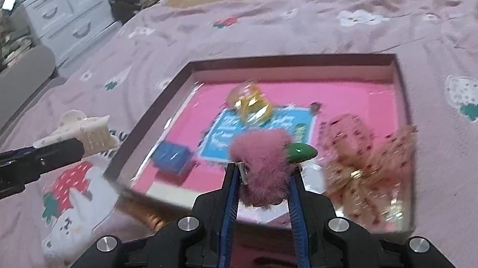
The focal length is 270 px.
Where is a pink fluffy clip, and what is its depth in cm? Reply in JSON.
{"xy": [263, 165], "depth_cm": 11.6}
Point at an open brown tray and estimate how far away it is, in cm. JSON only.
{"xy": [404, 99], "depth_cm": 25.1}
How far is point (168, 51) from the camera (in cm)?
53.4
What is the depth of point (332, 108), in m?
0.31
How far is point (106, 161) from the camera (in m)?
0.33
